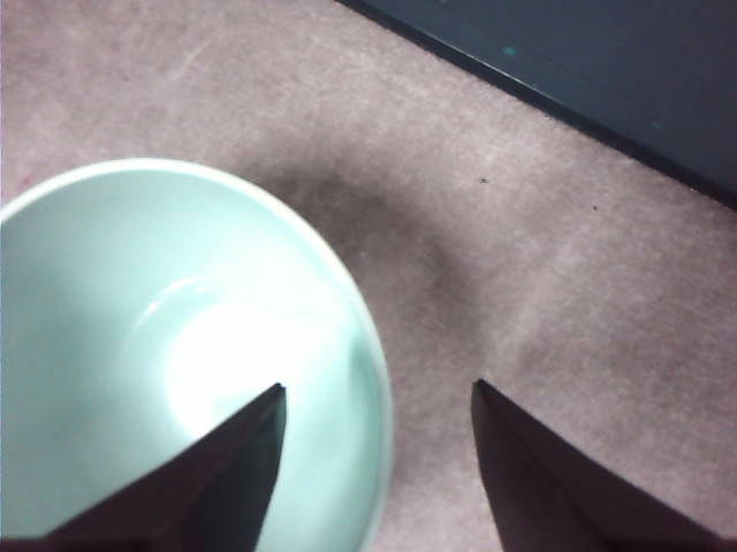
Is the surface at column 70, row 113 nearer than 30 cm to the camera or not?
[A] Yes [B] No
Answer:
[A]
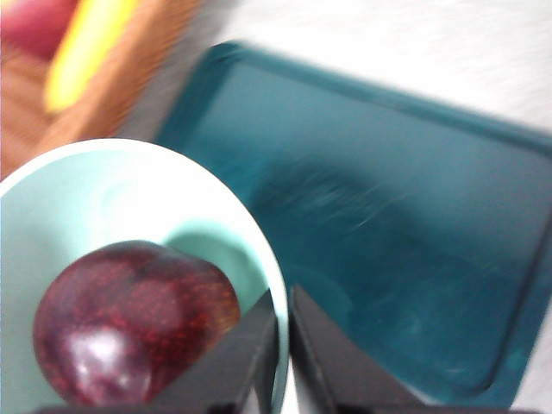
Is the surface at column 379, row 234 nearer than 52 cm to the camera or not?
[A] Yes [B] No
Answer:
[A]
